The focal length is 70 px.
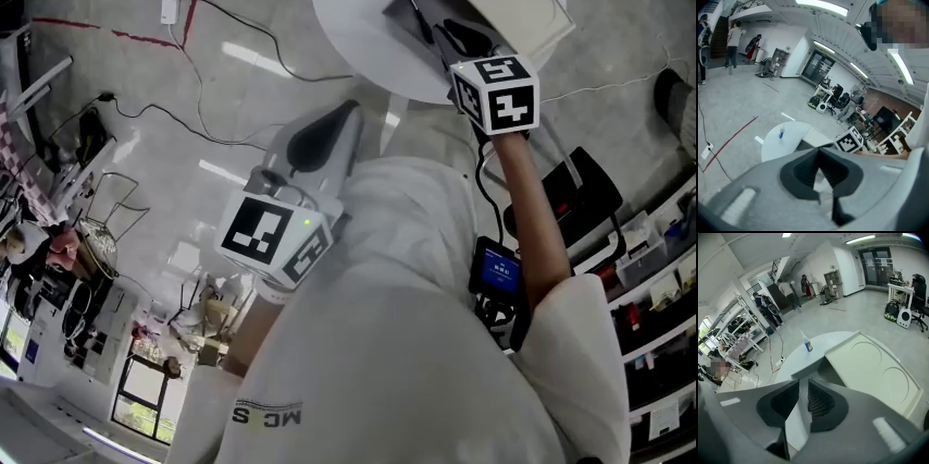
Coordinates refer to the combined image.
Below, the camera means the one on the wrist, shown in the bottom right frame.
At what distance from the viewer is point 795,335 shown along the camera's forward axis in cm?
181.0

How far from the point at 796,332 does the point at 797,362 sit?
1.689m

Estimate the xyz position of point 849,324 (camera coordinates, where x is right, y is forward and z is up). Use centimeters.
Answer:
(81.6, 141.2, 53.8)

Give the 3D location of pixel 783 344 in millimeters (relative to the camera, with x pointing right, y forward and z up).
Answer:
(-817, 1727, 103)

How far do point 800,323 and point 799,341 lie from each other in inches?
34.64

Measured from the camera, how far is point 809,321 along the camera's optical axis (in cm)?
205.3

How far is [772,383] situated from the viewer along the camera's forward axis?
43.28 inches

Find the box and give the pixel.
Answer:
[873,365]

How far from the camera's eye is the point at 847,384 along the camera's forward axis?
0.439 ft

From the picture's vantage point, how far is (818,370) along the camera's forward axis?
0.251 meters

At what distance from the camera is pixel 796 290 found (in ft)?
11.112

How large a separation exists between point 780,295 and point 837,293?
123.12 inches

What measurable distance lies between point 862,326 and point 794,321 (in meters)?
2.177

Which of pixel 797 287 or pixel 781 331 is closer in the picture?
pixel 781 331

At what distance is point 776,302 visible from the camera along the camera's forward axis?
3214 millimetres

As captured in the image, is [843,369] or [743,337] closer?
[843,369]

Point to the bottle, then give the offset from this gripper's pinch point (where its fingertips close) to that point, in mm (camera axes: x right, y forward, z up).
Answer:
[807, 344], offset (-7, 200, 68)

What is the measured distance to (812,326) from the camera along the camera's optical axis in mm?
1770
